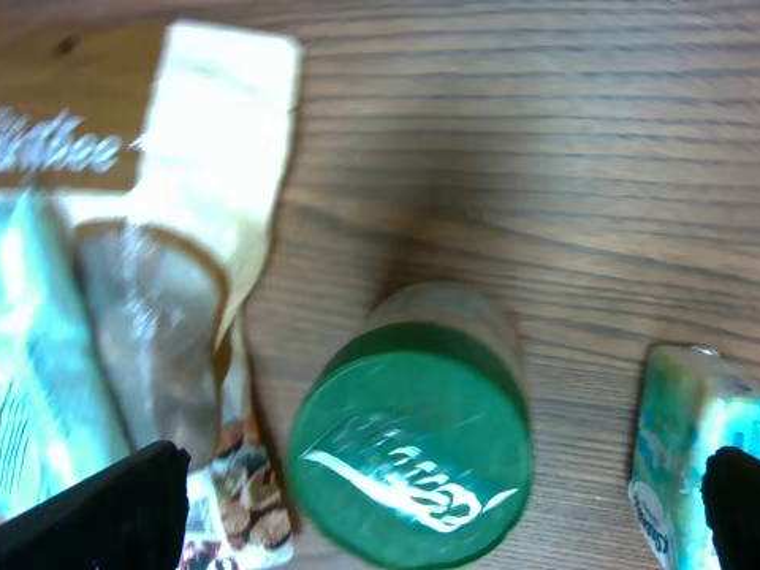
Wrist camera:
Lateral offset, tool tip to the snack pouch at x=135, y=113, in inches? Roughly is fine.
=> 4 in left
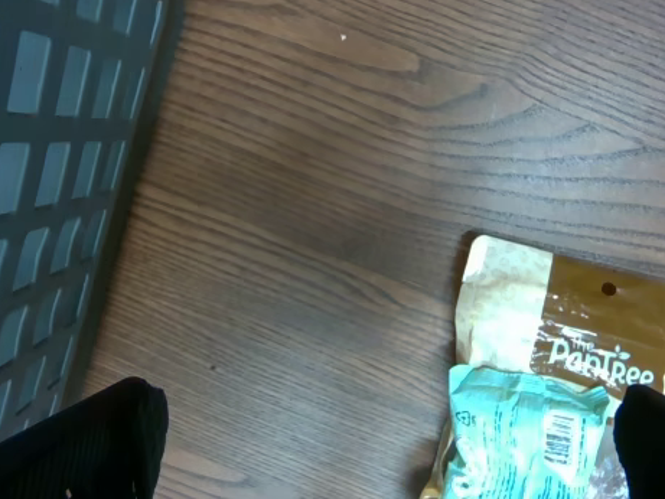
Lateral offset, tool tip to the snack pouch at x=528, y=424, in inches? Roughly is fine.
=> 3 in right
